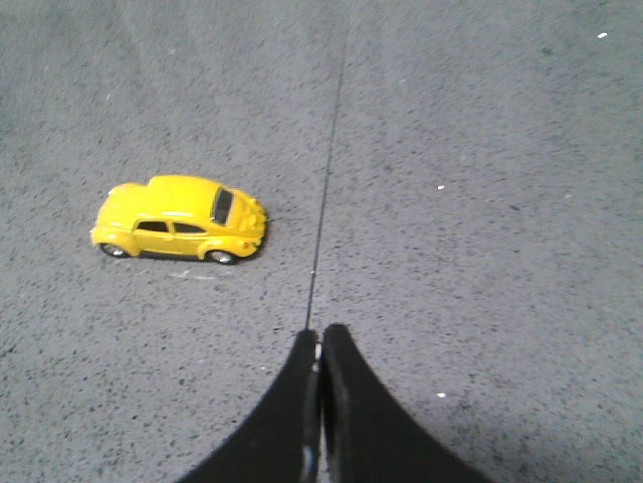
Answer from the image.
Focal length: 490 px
> What is the range offset of the spot at pixel <554, 210> behind the spot at pixel <187, 421>? (in centimetres) Just the number.
6.2
> How far away does the spot at pixel <226, 228> sit from the point where this was shot? (in centimetres) Just the number.
29.3
> Range to the spot at pixel <71, 252>? (in centimetres) Just the number.
32.3
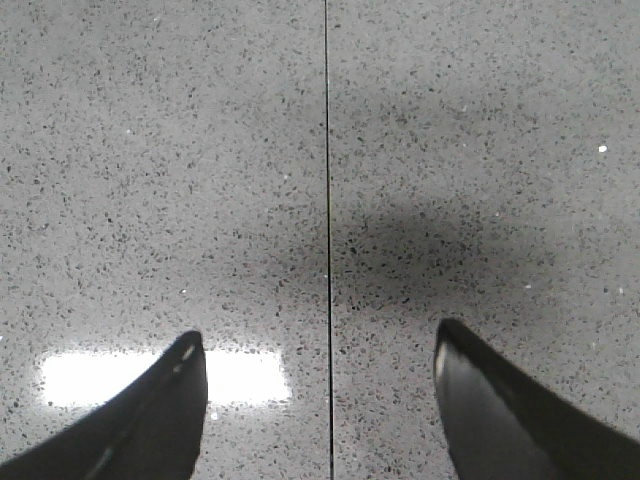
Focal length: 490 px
> How far away does the spot at pixel <294, 383> sit from the point where this was shot? (in centimetres) Just the number.
26.7
> Range to the spot at pixel <116, 178>? (in centimetres) Just the number.
27.2
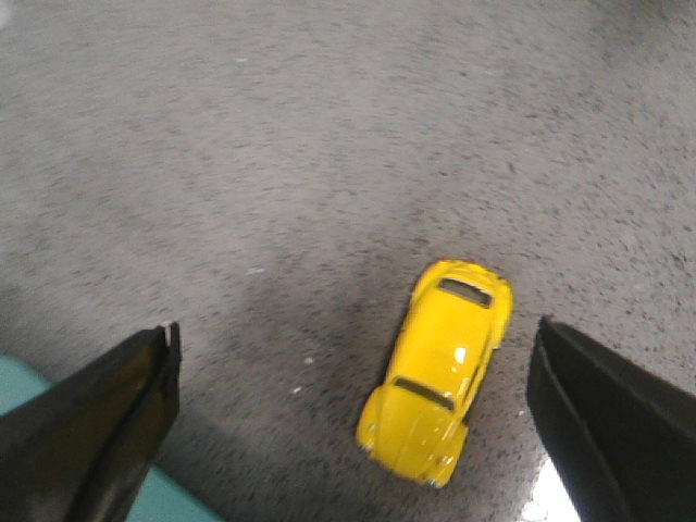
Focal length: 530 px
> How far away does the spot at pixel <396, 259> sit from the point where this was shot? (in centimetres) Just the number.
29.4
> Range to the spot at pixel <548, 470>? (in centimetres) Just the number.
24.9
